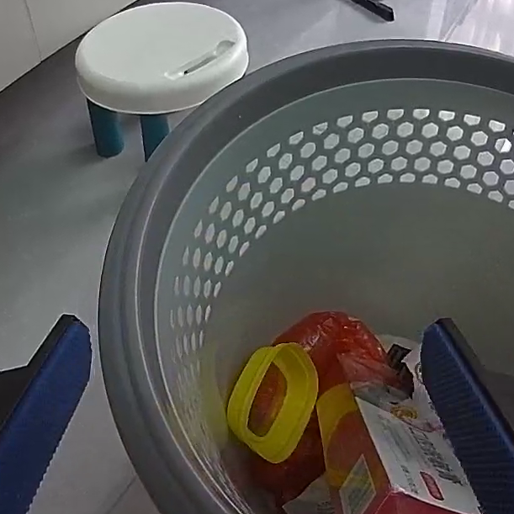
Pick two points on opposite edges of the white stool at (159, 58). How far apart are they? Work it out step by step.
Actual size: about 26.5 cm
Edges: (90, 120), (216, 8)
Size in pixels = sqrt((216 - 90)^2 + (120 - 8)^2) = 169 px
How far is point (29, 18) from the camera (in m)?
0.65
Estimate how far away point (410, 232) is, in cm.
31.1
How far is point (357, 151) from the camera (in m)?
0.28
